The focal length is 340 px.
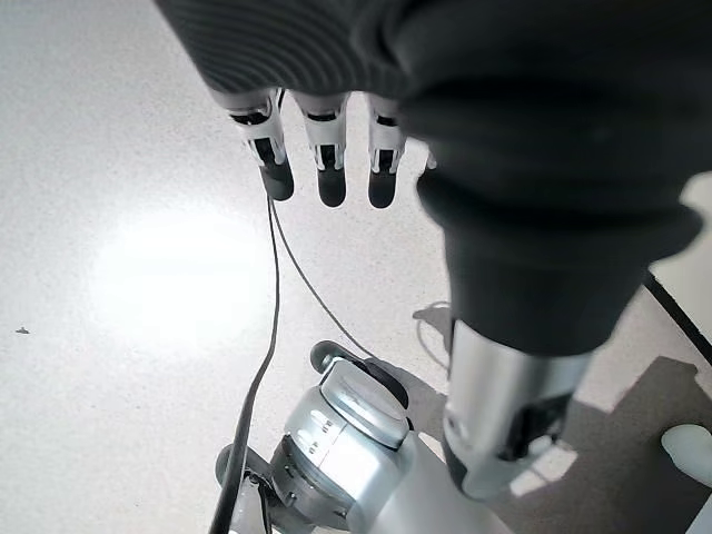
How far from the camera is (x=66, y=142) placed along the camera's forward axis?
2.036ft

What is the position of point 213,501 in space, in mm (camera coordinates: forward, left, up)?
(560, 224, -341)

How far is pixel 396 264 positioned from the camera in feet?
2.118

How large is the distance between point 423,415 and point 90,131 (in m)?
0.789

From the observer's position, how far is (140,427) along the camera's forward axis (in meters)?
0.571

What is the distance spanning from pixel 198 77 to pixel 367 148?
341 millimetres

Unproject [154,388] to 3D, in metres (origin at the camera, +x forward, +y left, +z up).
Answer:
(0.579, 0.331, -0.162)

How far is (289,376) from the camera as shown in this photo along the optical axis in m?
0.597

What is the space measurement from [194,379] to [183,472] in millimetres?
149

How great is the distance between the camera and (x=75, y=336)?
584 millimetres

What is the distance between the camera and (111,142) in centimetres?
62.4

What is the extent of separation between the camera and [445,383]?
62.3 centimetres

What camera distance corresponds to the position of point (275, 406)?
1.928 ft

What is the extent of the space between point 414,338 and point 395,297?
0.276 ft

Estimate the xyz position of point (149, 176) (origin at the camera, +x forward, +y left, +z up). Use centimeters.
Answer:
(62.1, 36.2, 20.9)

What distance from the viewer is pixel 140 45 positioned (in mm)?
648

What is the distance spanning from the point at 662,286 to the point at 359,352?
64.5 centimetres

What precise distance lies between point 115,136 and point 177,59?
186mm
